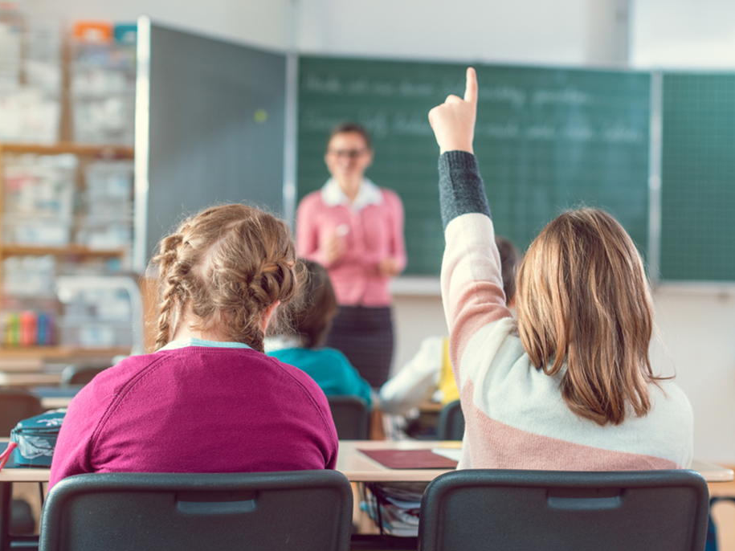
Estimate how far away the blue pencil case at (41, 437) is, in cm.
127.9
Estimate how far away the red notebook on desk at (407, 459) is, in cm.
145.6
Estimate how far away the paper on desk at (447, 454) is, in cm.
157.0
